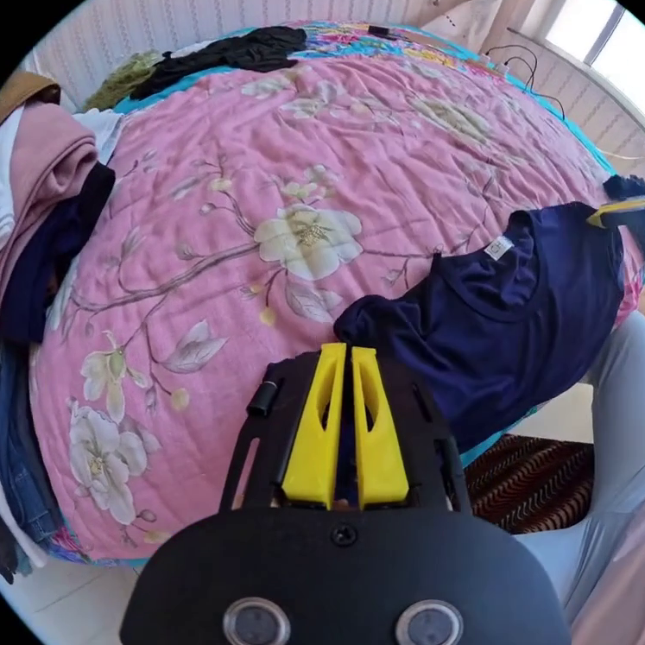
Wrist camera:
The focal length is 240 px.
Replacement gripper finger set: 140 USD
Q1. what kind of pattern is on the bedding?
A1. It has large pale flowers on branches with leaves.

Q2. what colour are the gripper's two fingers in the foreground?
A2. Bright yellow.

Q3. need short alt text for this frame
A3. Gripper over a bed with clothes on it

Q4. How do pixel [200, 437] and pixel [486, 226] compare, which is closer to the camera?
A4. That would be pixel [200, 437].

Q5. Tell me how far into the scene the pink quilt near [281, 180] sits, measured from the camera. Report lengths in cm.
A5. The camera is 20.4 cm from the pink quilt near [281, 180].

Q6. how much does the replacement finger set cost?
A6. It costs 140 USD.

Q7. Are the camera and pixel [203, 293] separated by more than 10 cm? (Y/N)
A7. Y

